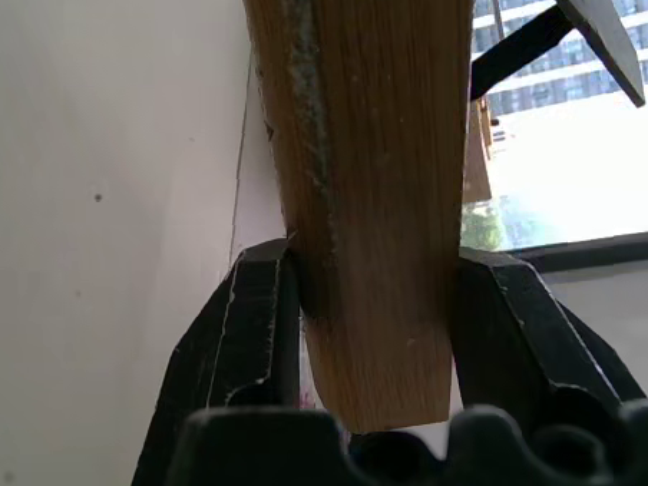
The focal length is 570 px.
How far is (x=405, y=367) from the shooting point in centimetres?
11.1

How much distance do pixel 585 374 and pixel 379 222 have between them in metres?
0.036

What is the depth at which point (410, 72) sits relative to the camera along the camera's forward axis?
0.074m

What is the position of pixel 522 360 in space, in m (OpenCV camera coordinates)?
(0.024, 0.014, 0.068)

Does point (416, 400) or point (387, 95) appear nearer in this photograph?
point (387, 95)

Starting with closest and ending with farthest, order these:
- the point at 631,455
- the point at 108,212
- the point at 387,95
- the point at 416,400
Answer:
the point at 631,455
the point at 387,95
the point at 416,400
the point at 108,212

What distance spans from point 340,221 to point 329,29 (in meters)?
0.028

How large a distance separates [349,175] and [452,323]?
0.124 ft

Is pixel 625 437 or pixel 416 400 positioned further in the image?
pixel 416 400

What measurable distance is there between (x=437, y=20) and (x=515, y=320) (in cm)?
3.9

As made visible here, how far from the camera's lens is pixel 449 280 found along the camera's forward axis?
0.096 m

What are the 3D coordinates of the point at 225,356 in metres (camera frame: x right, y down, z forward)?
(-0.012, 0.013, 0.067)

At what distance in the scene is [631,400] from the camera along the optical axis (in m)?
0.063

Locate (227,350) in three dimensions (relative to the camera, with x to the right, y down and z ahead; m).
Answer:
(-0.012, 0.013, 0.068)

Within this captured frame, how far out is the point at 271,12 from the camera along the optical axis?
0.070 meters

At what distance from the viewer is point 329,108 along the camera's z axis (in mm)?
75

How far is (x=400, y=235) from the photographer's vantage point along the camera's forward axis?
0.292 ft

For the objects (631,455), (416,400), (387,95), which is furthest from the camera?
(416,400)

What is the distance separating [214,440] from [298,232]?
0.126ft

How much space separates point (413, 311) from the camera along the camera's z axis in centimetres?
10.0

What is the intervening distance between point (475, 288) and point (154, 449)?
0.052 metres

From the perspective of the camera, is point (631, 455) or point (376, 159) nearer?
point (631, 455)

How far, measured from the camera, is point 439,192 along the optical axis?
0.279ft
